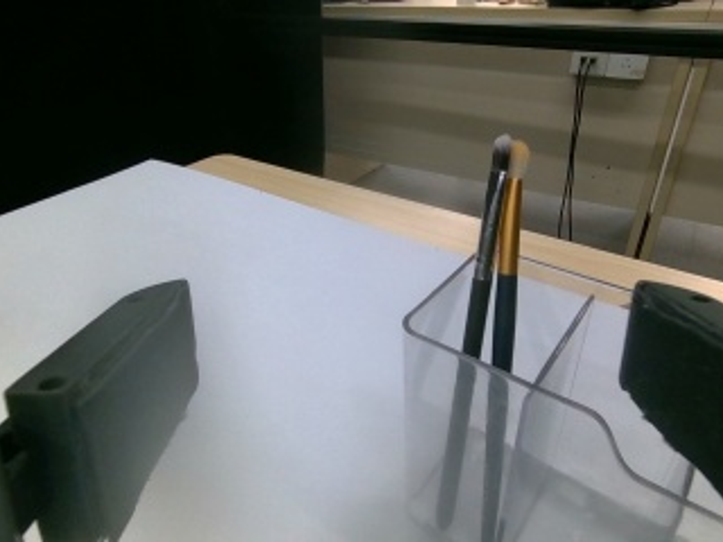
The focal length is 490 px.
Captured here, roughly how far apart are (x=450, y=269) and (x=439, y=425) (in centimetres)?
21.0

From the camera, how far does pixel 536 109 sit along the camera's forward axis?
4.466ft

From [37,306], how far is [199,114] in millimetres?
1150

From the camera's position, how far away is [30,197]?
1.040 m

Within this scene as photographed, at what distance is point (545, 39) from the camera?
0.929 metres

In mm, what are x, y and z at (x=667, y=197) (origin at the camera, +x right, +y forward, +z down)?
(815, 1293, -195)

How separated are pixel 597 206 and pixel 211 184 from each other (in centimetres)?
132.2

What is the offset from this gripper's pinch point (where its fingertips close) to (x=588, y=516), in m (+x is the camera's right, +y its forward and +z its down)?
(0.055, 0.027, 0.064)

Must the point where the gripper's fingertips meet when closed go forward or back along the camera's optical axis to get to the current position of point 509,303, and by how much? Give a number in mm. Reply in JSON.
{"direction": "forward", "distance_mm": 63}

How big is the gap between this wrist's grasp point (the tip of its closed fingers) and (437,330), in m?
0.065

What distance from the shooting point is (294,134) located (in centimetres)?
140.0

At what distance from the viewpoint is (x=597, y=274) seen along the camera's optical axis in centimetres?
38.2

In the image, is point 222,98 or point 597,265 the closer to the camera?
point 597,265

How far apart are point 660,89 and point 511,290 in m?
1.290

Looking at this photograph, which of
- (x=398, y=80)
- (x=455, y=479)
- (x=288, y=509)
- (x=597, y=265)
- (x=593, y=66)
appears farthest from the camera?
(x=398, y=80)

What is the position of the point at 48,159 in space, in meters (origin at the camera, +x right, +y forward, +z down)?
(-0.673, 1.053, -0.240)

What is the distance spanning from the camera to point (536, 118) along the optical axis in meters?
1.373

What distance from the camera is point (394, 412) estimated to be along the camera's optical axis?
254 mm

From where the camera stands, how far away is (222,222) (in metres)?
0.445

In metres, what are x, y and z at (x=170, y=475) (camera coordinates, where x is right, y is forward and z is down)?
(-0.089, 0.228, 0.095)

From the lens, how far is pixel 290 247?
15.91 inches

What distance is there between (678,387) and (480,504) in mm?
111

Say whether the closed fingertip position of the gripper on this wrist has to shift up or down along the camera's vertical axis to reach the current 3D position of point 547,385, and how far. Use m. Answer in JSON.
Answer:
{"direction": "down", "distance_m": 0.028}

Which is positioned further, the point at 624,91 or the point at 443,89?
the point at 443,89

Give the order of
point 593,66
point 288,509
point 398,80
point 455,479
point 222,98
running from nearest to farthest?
1. point 455,479
2. point 288,509
3. point 593,66
4. point 222,98
5. point 398,80

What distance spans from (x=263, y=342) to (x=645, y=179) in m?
1.323

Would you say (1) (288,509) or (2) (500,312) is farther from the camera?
(1) (288,509)
